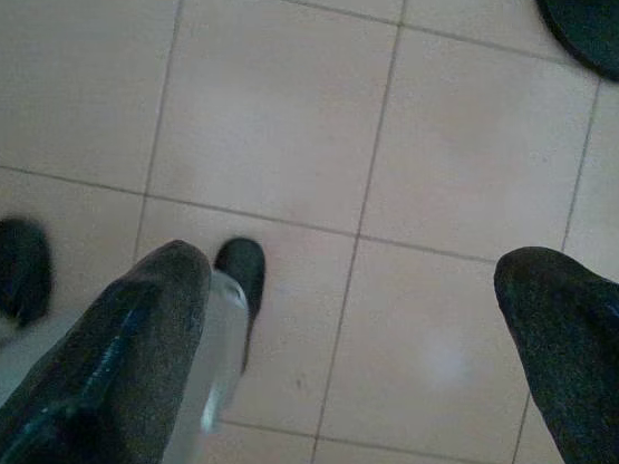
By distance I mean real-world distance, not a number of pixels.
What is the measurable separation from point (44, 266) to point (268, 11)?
0.465m

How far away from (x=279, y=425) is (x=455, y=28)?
629 mm

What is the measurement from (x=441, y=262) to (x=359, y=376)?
0.208 m

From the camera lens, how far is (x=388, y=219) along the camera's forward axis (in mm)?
657

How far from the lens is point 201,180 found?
0.636 metres

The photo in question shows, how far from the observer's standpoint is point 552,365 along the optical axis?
0.081 metres

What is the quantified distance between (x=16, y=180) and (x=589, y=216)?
0.821 metres

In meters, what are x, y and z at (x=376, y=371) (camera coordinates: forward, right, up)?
(0.677, 0.100, -0.209)

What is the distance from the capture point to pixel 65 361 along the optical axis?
2.45 inches

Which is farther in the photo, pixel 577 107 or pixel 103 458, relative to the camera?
pixel 577 107

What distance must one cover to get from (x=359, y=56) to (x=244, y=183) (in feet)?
0.782

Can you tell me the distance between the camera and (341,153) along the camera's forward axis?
2.107 ft

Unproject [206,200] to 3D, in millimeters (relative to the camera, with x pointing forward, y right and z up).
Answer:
(640, -144, 45)

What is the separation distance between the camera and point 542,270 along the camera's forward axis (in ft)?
0.280

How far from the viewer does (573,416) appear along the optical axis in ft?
0.247

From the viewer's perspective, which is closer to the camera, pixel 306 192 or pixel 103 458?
pixel 103 458

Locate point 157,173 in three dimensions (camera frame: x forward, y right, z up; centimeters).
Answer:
(63.2, -21.0, 8.1)

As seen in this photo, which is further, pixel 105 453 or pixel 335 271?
pixel 335 271

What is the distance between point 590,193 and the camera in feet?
2.185

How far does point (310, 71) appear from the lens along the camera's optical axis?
0.628 meters

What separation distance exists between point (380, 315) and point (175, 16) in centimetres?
50.6
